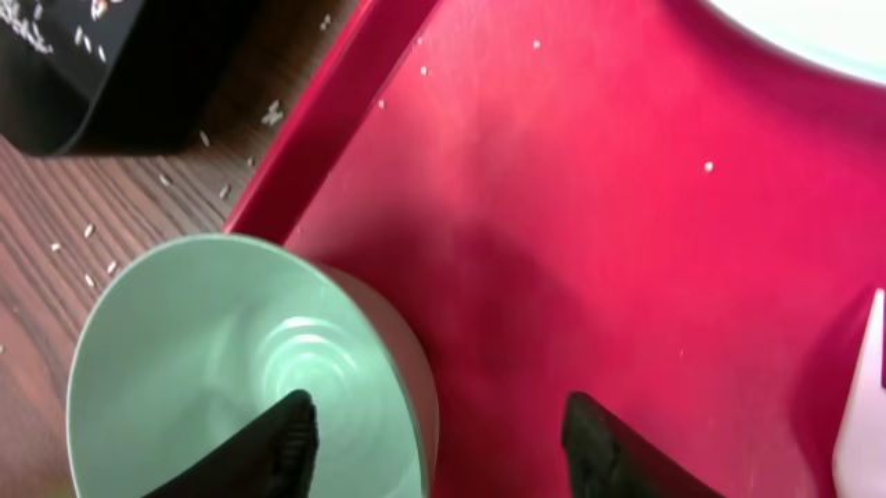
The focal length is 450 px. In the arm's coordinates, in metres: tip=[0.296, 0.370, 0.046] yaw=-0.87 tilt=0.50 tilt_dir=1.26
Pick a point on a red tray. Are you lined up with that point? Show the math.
Red tray: pixel (631, 277)
Where the gripper would land: (482, 355)
Error right in the picture ~ 0.045 m
Error up in the picture ~ 0.026 m
Picture right, in the arm's axes = (cos(yaw), sin(yaw)) = (cos(-0.87), sin(-0.87)) = (0.645, -0.764)
Picture up, in the arm's axes = (-sin(yaw), cos(yaw)) = (0.764, 0.645)
Move = error right * picture right + error up * picture up = 0.045 * (0.645, -0.764) + 0.026 * (0.764, 0.645) = (0.049, -0.018) m
Goal = tip + move = (0.296, 0.370) + (0.049, -0.018) = (0.345, 0.352) m
Distance to move = sqrt(0.049**2 + (-0.018)**2) = 0.052 m
Lined up (within 0.02 m)? 0.052 >= 0.02, so no
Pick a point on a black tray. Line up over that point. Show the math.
Black tray: pixel (148, 108)
Where the gripper would land: (482, 355)
Error right in the picture ~ -0.113 m
Error up in the picture ~ 0.081 m
Picture right, in the arm's axes = (cos(yaw), sin(yaw)) = (cos(-0.87), sin(-0.87)) = (0.645, -0.764)
Picture up, in the arm's axes = (-sin(yaw), cos(yaw)) = (0.764, 0.645)
Move = error right * picture right + error up * picture up = -0.113 * (0.645, -0.764) + 0.081 * (0.764, 0.645) = (-0.011, 0.139) m
Goal = tip + move = (0.296, 0.370) + (-0.011, 0.139) = (0.285, 0.509) m
Distance to move = sqrt((-0.011)**2 + 0.139**2) = 0.139 m
Already lined up (within 0.02 m)? 0.139 >= 0.02, so no
